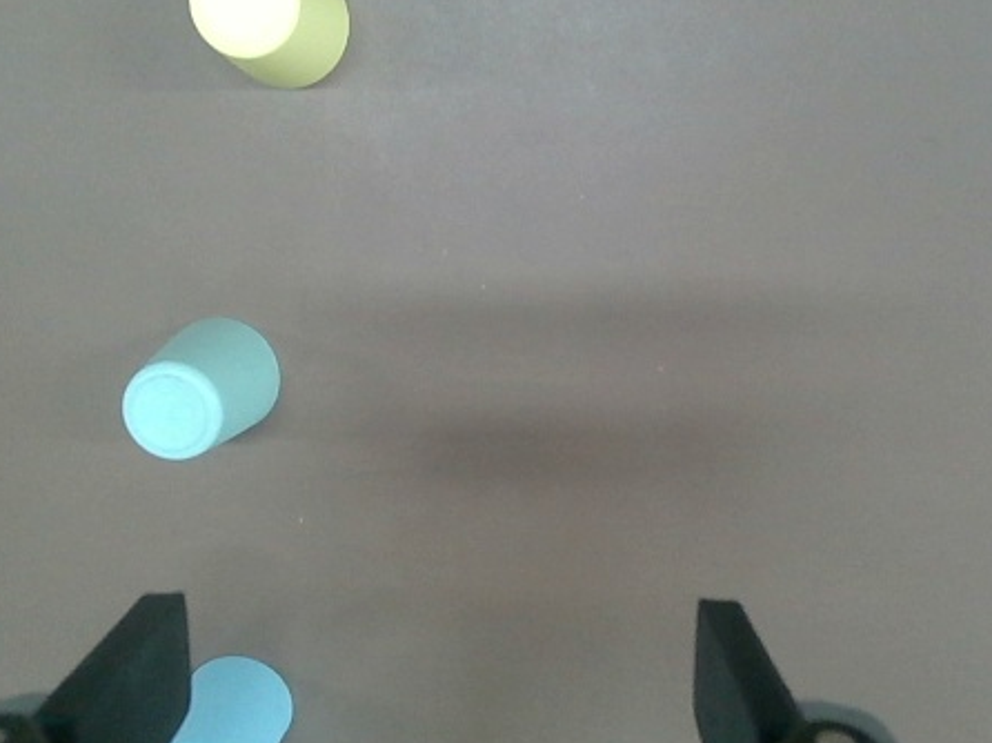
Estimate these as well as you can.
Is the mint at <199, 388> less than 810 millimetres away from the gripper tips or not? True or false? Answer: True
